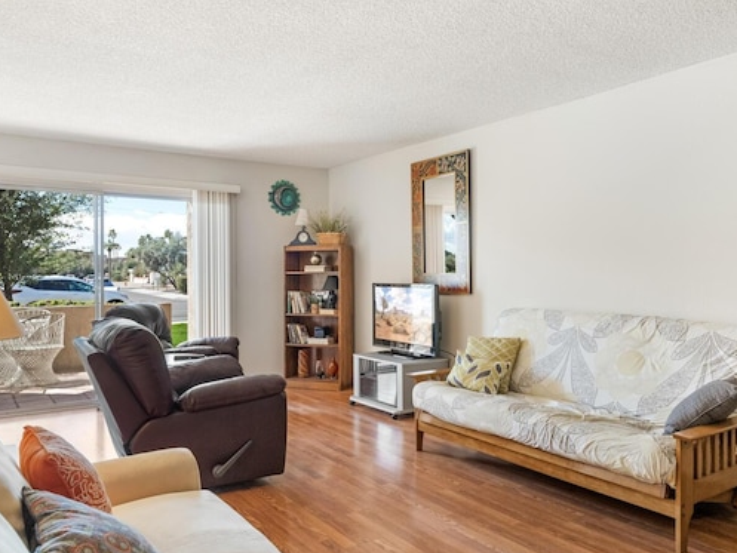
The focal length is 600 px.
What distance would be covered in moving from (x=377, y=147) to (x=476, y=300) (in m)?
1.85

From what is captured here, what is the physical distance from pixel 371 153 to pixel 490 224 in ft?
5.90

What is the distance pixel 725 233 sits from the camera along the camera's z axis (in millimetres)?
3273

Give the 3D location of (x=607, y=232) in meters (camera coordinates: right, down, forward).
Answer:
(1.61, -0.30, 3.92)

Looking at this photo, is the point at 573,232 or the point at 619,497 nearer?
the point at 619,497

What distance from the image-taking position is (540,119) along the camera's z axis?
4408 mm

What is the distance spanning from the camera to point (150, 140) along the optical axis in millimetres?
5545

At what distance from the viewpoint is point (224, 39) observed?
3171 millimetres

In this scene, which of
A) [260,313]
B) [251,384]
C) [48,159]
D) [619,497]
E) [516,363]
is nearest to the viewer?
[619,497]

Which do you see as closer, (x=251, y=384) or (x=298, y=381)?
(x=251, y=384)

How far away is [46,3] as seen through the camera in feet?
9.24

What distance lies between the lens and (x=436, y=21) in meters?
2.91

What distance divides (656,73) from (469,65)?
1.16m

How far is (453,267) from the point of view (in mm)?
5214

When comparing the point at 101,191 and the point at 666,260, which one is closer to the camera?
the point at 666,260

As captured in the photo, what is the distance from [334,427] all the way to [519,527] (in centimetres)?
216

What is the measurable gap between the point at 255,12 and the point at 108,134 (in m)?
3.01

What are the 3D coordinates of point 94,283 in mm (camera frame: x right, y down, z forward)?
(-2576, 71, 5814)

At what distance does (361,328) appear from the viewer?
641cm

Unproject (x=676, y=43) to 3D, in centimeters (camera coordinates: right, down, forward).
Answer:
(166, -125, 312)

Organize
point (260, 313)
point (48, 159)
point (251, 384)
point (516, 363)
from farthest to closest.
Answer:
point (260, 313)
point (48, 159)
point (516, 363)
point (251, 384)

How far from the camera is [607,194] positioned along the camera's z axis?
3.92 meters

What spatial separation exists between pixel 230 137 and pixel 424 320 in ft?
7.79
